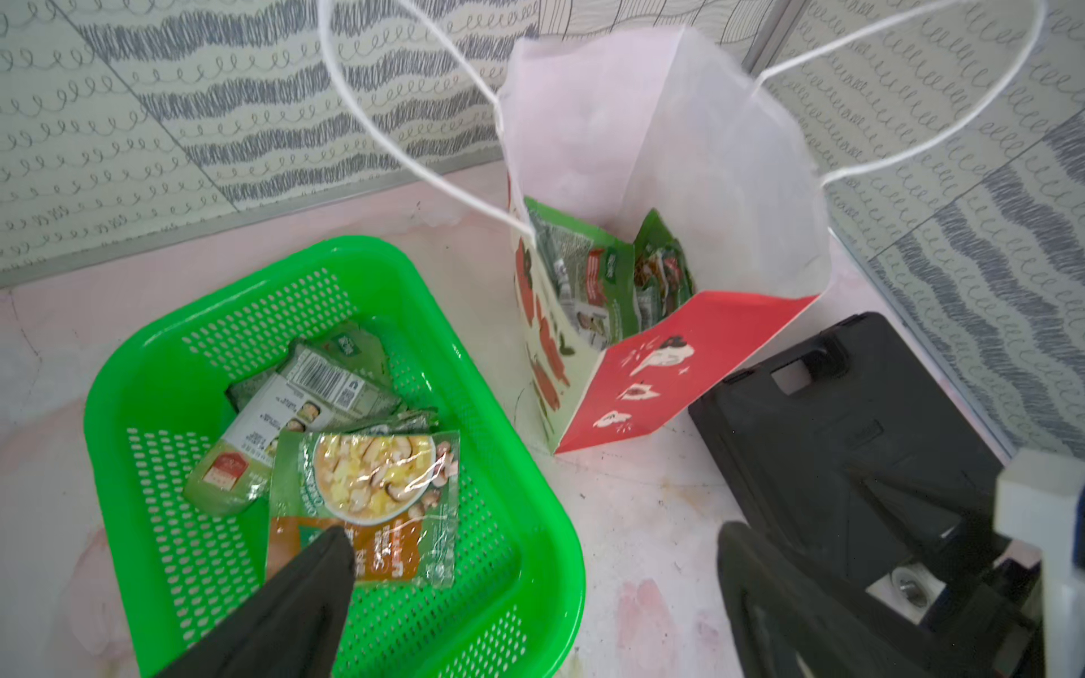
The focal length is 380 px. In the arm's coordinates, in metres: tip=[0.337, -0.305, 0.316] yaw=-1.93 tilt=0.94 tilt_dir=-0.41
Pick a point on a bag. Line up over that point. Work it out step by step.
Bag: at (693, 357)
Where the gripper would land: (517, 538)
Offset right in the picture ~ 0.101 m
Offset up in the picture ~ 0.091 m
Picture right, in the arm's axes = (cos(yaw), sin(yaw)) = (cos(-1.93), sin(-1.93)) = (-0.352, -0.936)
Picture up, in the arm's axes = (-sin(yaw), cos(yaw)) = (0.936, -0.352)
Move = offset right * picture right + offset up * picture up = 0.101 * (-0.352, -0.936) + 0.091 * (0.936, -0.352) = (0.050, -0.127) m
Goal = tip + move = (0.337, -0.305) + (0.050, -0.127) = (0.387, -0.432) m
Distance to move = sqrt(0.050**2 + (-0.127)**2) = 0.136 m
Already lined up (within 0.02 m)? 0.136 >= 0.02, so no
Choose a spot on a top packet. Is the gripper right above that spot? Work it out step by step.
Top packet: at (376, 487)
Where the gripper would land: (517, 538)
Offset right in the picture ~ -0.123 m
Offset up in the picture ~ 0.037 m
Picture right, in the arm's axes = (cos(yaw), sin(yaw)) = (cos(-1.93), sin(-1.93)) = (-0.352, -0.936)
Picture up, in the arm's axes = (-sin(yaw), cos(yaw)) = (0.936, -0.352)
Move = offset right * picture right + offset up * picture up = -0.123 * (-0.352, -0.936) + 0.037 * (0.936, -0.352) = (0.078, 0.102) m
Goal = tip + move = (0.337, -0.305) + (0.078, 0.102) = (0.415, -0.203) m
Distance to move = sqrt(0.078**2 + 0.102**2) = 0.128 m
Lined up (within 0.02 m)? 0.128 >= 0.02, so no
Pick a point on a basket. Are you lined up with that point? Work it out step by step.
Basket: at (176, 328)
Where the gripper would land: (517, 538)
Offset right in the picture ~ -0.292 m
Offset up in the picture ~ 0.150 m
Picture right, in the arm's axes = (cos(yaw), sin(yaw)) = (cos(-1.93), sin(-1.93)) = (-0.352, -0.936)
Picture up, in the arm's axes = (-sin(yaw), cos(yaw)) = (0.936, -0.352)
Move = offset right * picture right + offset up * picture up = -0.292 * (-0.352, -0.936) + 0.150 * (0.936, -0.352) = (0.243, 0.221) m
Goal = tip + move = (0.337, -0.305) + (0.243, 0.221) = (0.580, -0.084) m
Distance to move = sqrt(0.243**2 + 0.221**2) = 0.328 m
Lined up (within 0.02 m)? 0.328 >= 0.02, so no
